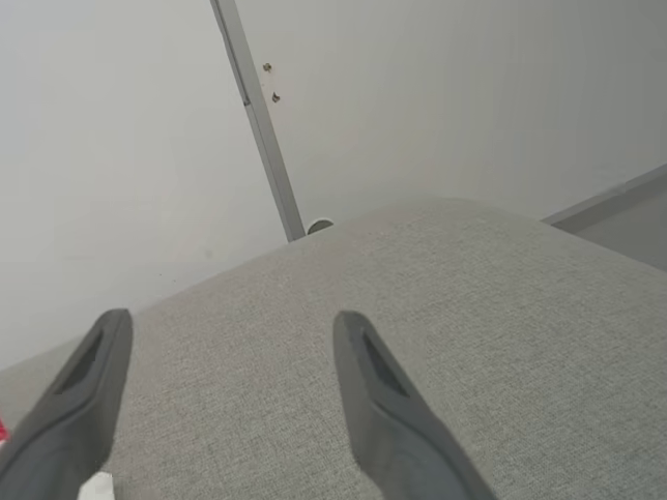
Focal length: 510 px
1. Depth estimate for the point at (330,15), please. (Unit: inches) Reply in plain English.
I'd say 22.3 inches.
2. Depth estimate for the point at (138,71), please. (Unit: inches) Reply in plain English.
I'd say 18.8 inches.
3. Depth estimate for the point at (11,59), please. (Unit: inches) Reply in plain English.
I'd say 16.6 inches.
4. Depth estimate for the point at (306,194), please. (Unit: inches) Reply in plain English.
I'd say 25.1 inches.
